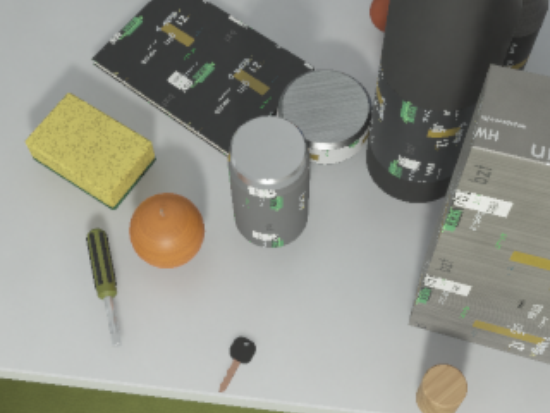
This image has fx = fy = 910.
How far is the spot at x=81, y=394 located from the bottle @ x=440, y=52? 47.1 inches
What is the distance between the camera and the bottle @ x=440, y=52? 24.2 inches
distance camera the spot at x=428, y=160 29.4 inches
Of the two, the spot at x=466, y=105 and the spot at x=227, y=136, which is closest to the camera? The spot at x=466, y=105
